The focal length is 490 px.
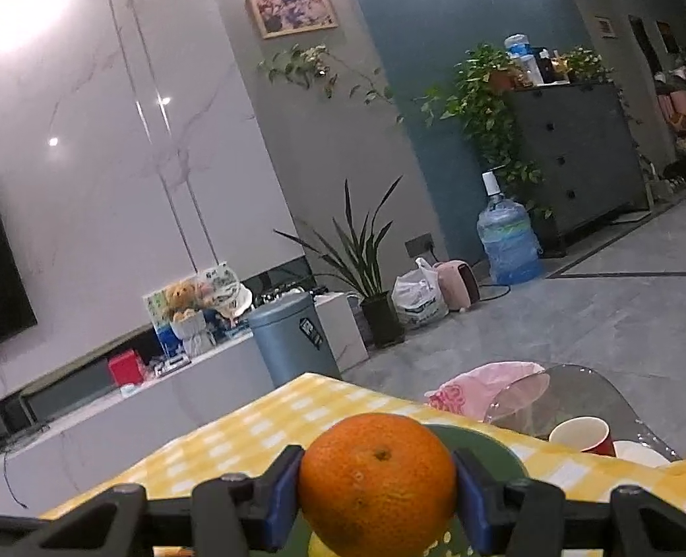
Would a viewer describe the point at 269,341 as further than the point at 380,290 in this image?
No

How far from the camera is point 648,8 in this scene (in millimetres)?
3962

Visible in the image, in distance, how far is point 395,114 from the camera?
8.187 ft

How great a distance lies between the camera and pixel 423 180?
8.365 feet

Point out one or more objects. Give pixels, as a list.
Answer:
- red cup (581, 437)

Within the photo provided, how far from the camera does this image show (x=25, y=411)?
1.66 meters

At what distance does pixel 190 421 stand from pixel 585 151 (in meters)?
2.61

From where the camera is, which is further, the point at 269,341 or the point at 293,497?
the point at 269,341

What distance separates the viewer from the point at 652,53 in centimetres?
385.0

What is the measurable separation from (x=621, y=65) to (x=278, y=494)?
461.1 cm

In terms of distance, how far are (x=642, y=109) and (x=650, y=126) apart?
0.17 meters

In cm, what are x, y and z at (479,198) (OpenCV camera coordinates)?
(76.3, -46.6, 270.2)

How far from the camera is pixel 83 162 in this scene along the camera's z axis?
181.5 centimetres

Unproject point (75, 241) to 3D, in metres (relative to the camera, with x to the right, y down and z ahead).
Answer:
(-1.083, -0.176, 1.798)

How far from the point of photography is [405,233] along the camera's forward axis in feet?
8.18

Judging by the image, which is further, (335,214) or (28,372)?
(335,214)

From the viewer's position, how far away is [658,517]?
2.66 inches

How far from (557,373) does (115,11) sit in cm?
227.3
